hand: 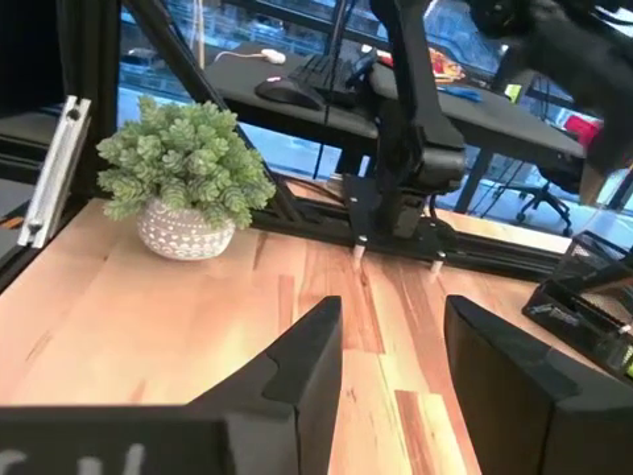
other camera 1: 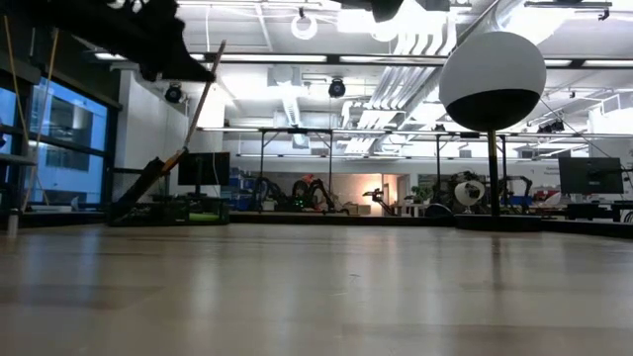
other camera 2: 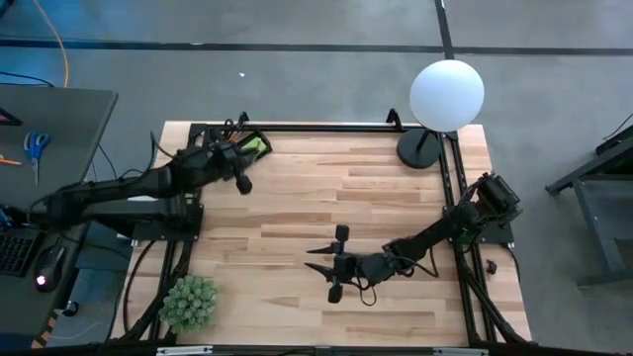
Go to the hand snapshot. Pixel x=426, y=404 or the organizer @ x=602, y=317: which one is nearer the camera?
The nearer to the camera, of pixel x=426, y=404 and the organizer @ x=602, y=317, is pixel x=426, y=404.
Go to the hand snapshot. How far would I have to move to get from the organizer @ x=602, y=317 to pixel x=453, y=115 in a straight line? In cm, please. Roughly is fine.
The distance of the organizer @ x=602, y=317 from pixel x=453, y=115 is about 46 centimeters.
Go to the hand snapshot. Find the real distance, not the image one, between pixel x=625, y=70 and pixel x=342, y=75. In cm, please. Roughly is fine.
Pixel x=342, y=75 lies at a distance from pixel x=625, y=70 of about 70 centimeters.
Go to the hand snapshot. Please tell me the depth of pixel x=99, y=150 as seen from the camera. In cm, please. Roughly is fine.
Along the camera's viewing axis, pixel x=99, y=150 is 37 centimeters out.
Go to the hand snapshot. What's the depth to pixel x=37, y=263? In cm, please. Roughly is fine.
Along the camera's viewing axis, pixel x=37, y=263 is 38 centimeters out.
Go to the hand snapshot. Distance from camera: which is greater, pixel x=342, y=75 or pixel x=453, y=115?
Comparing pixel x=453, y=115 and pixel x=342, y=75, the more distant object is pixel x=342, y=75.
